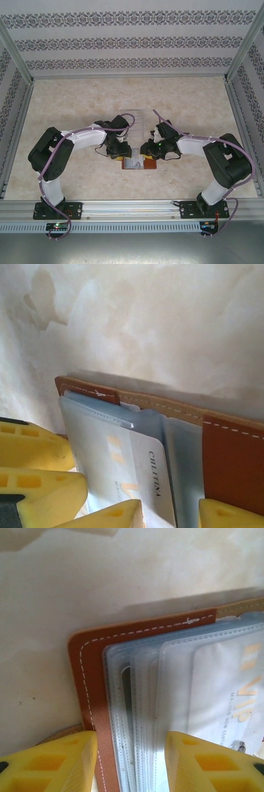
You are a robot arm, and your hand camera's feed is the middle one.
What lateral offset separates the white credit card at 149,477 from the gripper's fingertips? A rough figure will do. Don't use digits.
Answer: Left eight millimetres.
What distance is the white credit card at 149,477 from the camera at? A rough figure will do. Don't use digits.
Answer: Ninety-three millimetres.
